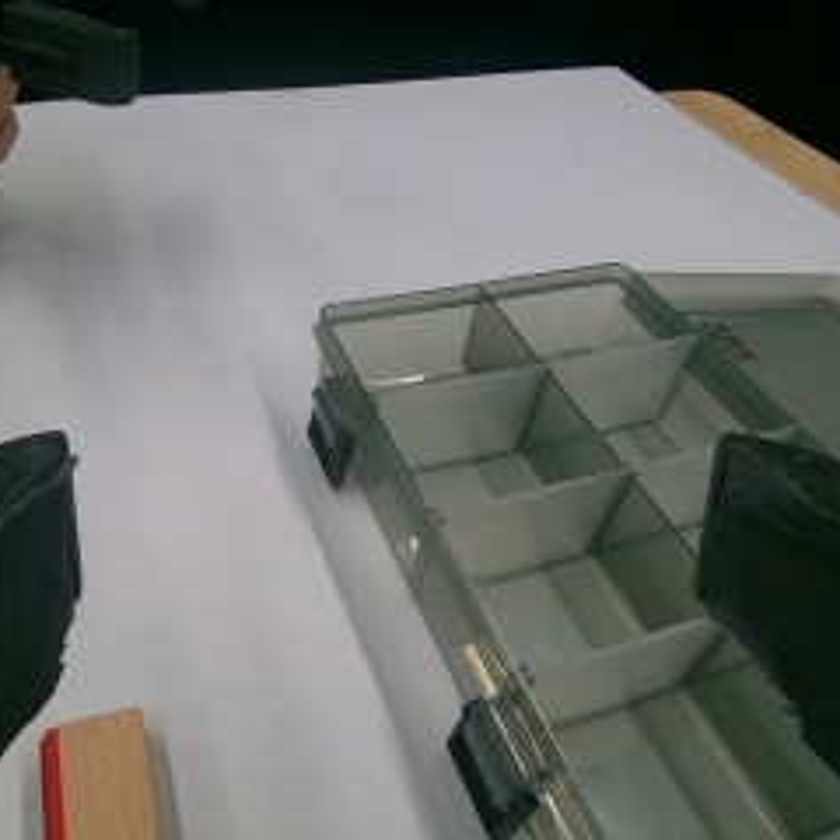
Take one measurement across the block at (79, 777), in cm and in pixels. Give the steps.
Real size ~ 2.4 cm
Opposite edges: (43, 780), (148, 773)
Size in pixels = sqrt((148 - 43)**2 + (780 - 773)**2) = 105 px
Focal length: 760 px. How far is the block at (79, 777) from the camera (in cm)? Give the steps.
Distance = focal length * real size / size in pixels = 760 * 2.4 / 105 = 17.4 cm
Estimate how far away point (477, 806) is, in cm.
18.5
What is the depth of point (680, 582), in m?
0.21
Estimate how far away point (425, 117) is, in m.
0.49
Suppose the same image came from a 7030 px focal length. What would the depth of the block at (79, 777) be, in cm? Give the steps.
Distance = focal length * real size / size in pixels = 7030 * 2.4 / 105 = 160.7 cm
